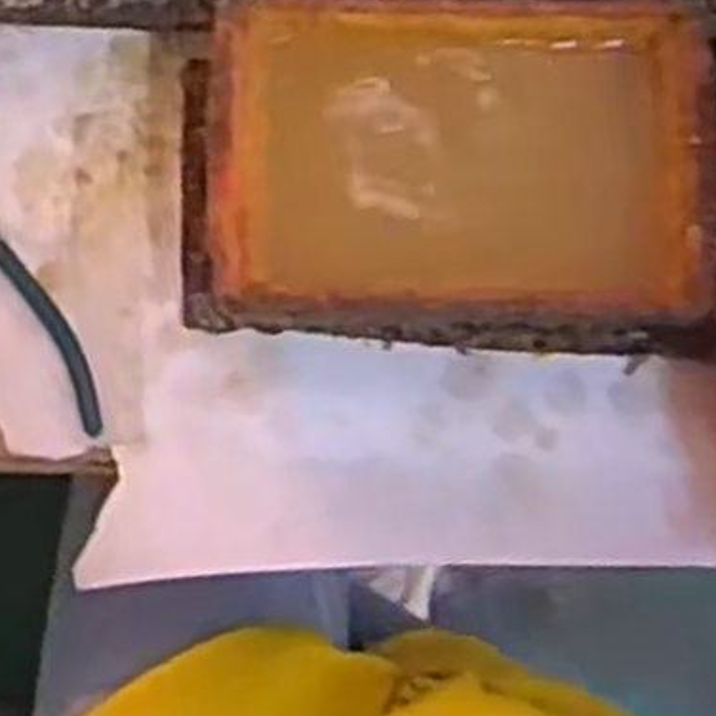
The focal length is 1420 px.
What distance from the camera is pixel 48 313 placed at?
0.611 m

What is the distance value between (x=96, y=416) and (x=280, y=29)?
0.179m

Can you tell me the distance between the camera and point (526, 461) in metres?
0.617

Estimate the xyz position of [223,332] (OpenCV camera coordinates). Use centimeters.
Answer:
(-5.9, -1.1, 61.8)

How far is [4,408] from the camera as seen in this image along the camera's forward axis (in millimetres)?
605

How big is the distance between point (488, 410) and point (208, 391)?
0.122m

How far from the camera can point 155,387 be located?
0.611 meters

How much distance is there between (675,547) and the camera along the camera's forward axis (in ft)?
2.031

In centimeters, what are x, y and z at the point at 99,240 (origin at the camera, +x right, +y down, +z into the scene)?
(-11.3, -5.1, 62.0)

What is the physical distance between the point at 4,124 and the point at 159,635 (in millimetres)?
245

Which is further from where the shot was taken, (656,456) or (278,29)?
(656,456)

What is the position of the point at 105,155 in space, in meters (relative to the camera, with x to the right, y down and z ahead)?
(-0.111, -0.090, 0.626)

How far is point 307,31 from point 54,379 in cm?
18.1

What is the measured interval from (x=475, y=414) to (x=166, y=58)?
0.209 metres

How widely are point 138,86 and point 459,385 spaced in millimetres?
195

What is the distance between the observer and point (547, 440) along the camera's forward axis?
0.619 metres

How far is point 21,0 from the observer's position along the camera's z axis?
2.049 feet

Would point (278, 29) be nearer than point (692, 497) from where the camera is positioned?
Yes

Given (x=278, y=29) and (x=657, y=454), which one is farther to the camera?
(x=657, y=454)

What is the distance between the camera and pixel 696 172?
582 millimetres

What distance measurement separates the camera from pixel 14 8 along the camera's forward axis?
0.624 meters
